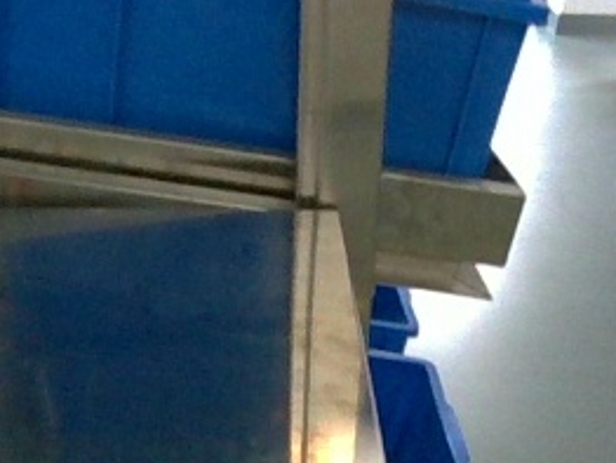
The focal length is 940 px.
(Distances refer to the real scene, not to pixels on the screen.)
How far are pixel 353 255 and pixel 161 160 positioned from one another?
177 mm

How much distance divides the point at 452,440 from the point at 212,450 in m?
0.778

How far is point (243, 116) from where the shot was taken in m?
0.823

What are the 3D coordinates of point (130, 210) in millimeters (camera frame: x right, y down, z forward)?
(-142, -16, 746)

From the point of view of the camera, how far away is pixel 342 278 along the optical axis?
0.644 meters

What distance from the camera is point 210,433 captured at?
46.5 centimetres

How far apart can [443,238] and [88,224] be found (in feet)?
1.011

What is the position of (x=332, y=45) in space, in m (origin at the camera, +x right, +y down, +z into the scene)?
(0.016, -0.133, 0.709)

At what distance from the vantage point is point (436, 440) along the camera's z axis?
4.001 ft

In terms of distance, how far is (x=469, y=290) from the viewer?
877 mm

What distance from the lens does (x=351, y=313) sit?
59.7 cm

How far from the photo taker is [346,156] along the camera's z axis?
74.1 cm

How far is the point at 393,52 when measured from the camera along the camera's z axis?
2.626 feet

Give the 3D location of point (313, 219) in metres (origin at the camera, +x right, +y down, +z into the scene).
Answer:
(0.003, -0.008, 0.734)

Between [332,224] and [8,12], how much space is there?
0.325 meters

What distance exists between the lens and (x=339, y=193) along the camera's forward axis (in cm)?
75.3

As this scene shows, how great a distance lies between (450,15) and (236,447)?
462 millimetres
